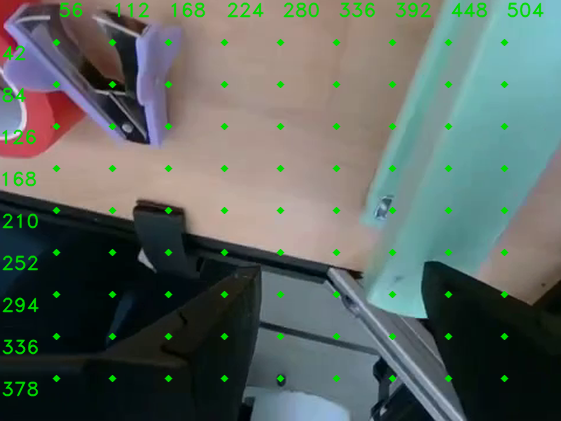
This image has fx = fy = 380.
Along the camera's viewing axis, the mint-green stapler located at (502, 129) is 81 mm out.
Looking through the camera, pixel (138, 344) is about 63 mm away.
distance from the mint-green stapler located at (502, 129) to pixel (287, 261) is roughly 149 mm
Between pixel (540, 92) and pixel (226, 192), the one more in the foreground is pixel (540, 92).
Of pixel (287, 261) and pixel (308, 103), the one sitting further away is pixel (287, 261).
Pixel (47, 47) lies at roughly 121 mm from the camera.
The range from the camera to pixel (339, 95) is 137 mm.
